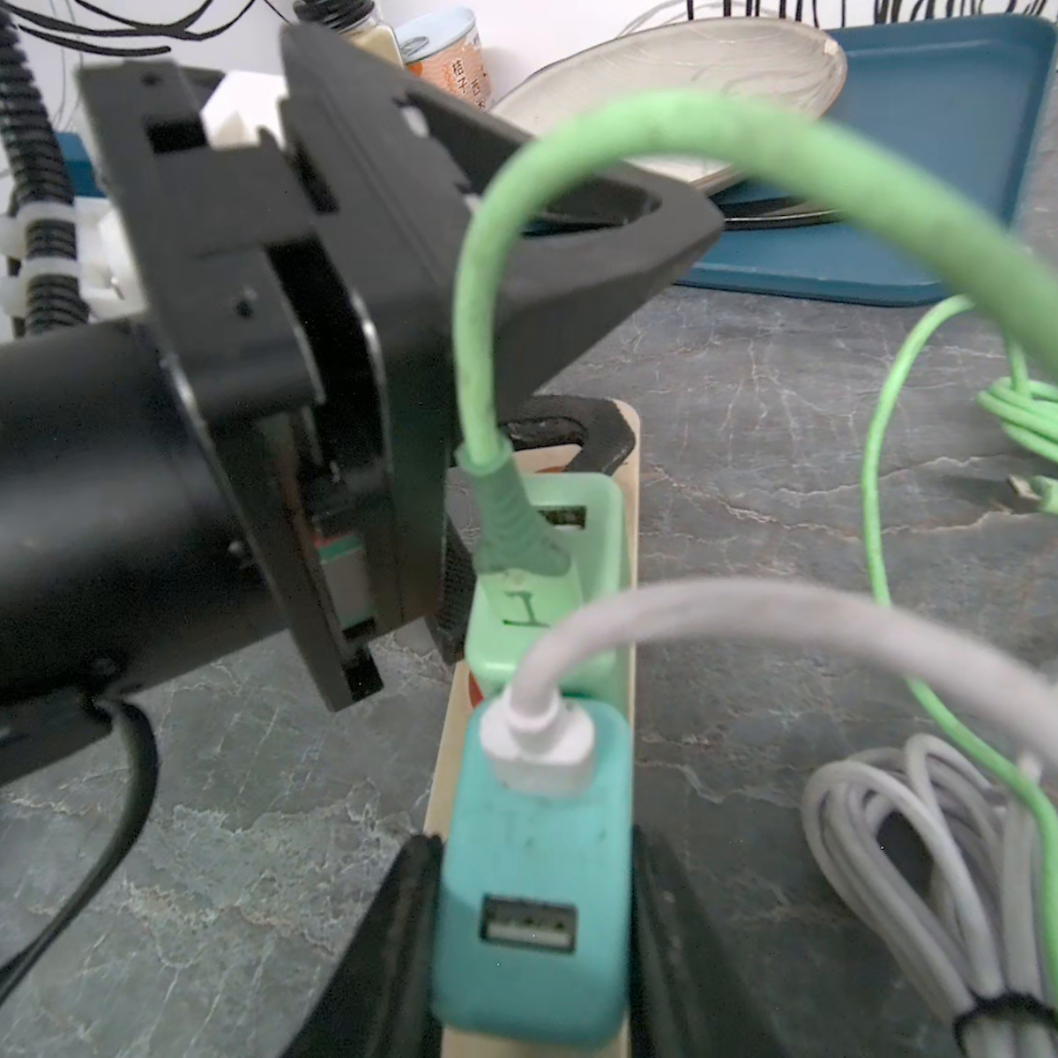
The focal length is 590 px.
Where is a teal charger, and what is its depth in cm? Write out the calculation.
Position in the image: (525, 934)
Edge pixels: (443, 863), (630, 875)
Span in pixels = sqrt((630 - 443)^2 + (875 - 863)^2) = 187 px
True span: about 2.4 cm
Depth = focal length * true span / span in pixels = 590 * 2.4 / 187 = 7.6 cm
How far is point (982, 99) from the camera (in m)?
0.282
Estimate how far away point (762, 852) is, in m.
0.140
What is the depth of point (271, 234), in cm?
6.7
